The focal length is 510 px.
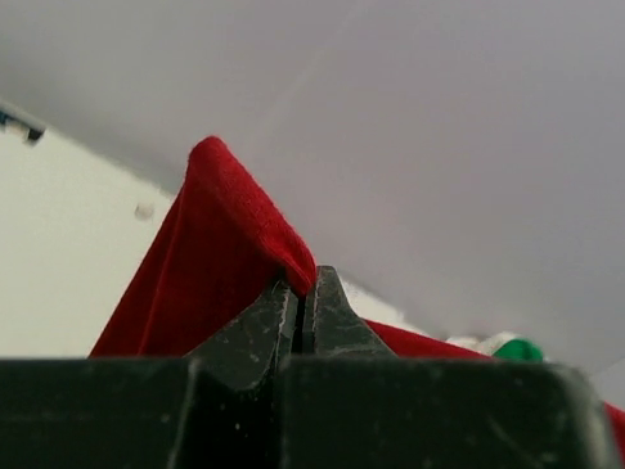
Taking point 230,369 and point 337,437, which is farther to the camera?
point 230,369

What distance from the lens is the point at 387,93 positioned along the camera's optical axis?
64.4cm

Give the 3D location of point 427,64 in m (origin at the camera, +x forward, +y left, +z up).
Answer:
(0.617, -0.143, 0.211)

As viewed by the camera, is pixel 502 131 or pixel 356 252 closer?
pixel 502 131

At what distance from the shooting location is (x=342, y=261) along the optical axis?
0.84 m

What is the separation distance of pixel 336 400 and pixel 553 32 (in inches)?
26.27

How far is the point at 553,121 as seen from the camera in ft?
2.16

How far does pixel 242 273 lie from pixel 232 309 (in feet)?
0.04

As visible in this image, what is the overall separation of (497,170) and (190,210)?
0.64 metres

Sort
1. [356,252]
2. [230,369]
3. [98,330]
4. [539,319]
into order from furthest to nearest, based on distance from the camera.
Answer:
[539,319]
[356,252]
[98,330]
[230,369]

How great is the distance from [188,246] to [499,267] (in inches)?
30.22

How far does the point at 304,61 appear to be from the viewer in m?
0.62

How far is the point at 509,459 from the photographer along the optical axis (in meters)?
0.03

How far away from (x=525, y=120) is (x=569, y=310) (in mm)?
406

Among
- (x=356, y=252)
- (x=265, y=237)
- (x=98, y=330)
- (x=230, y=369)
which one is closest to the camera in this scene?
(x=230, y=369)

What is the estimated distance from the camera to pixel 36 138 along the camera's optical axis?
0.64 meters

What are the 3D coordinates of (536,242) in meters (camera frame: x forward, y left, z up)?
(0.793, -0.358, -0.012)

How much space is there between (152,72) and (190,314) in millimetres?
567

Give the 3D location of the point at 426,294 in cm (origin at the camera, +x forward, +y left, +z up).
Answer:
(88.3, -20.0, -10.6)

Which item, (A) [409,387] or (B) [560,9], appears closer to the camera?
(A) [409,387]

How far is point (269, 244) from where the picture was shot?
0.13 m

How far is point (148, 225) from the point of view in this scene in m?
0.66

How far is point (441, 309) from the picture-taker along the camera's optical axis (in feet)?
2.97
